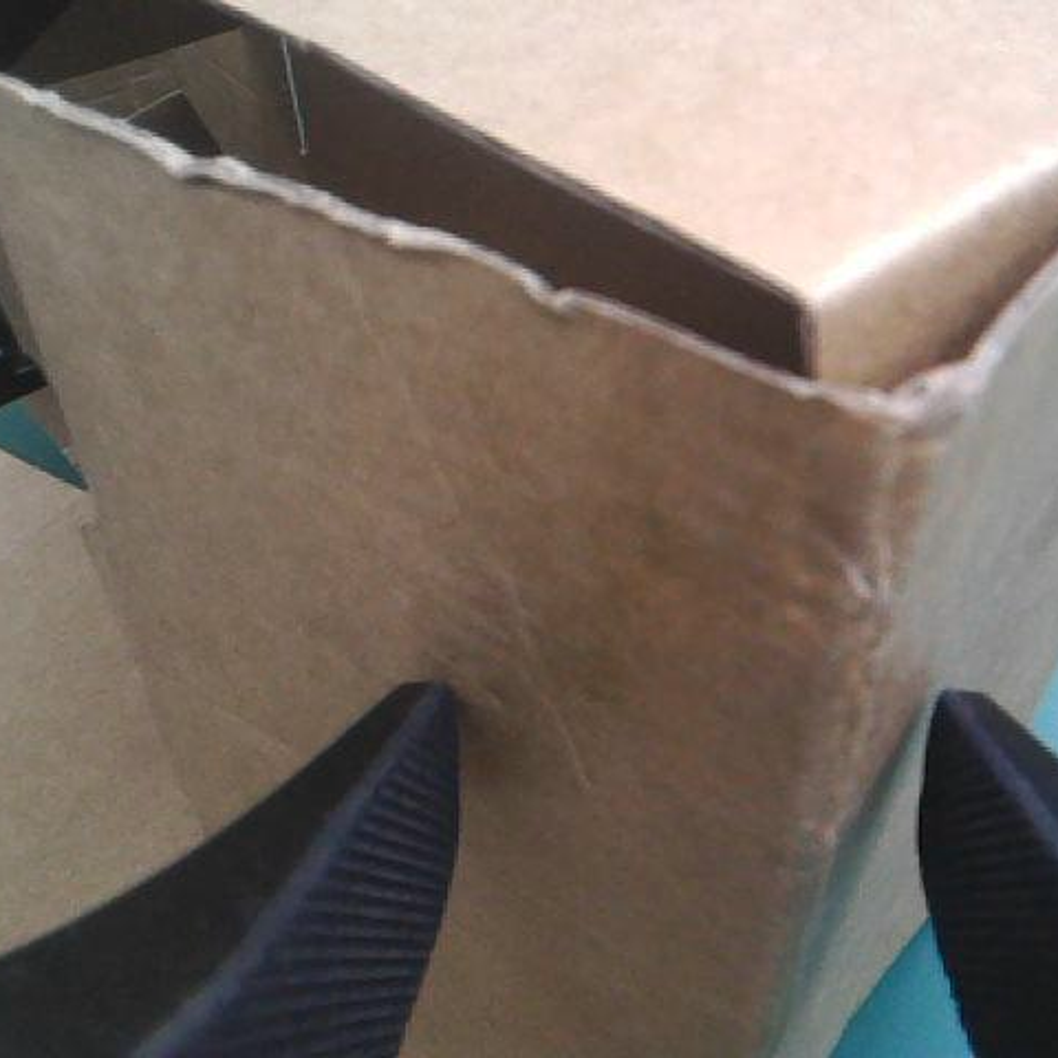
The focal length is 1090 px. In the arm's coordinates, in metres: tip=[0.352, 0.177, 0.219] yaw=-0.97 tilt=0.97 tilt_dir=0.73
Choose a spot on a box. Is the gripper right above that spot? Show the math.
Box: at (684, 380)
Going straight down, the gripper lands at: (690, 764)
Error right in the picture ≈ 0.008 m
Error up in the picture ≈ 0.009 m
Picture right, in the arm's axes = (cos(yaw), sin(yaw)) = (cos(-0.97), sin(-0.97)) = (0.565, -0.825)
Picture up, in the arm's axes = (-sin(yaw), cos(yaw)) = (0.825, 0.565)
Move = error right × picture right + error up × picture up = 0.008 × (0.565, -0.825) + 0.009 × (0.825, 0.565) = (0.012, -0.002) m
Target = tip + move = (0.352, 0.177) + (0.012, -0.002) = (0.364, 0.175) m
Distance to move = √(0.012² + (-0.002)²) = 0.012 m
Lined up (within 0.02 m)? 0.012 < 0.02, so yes
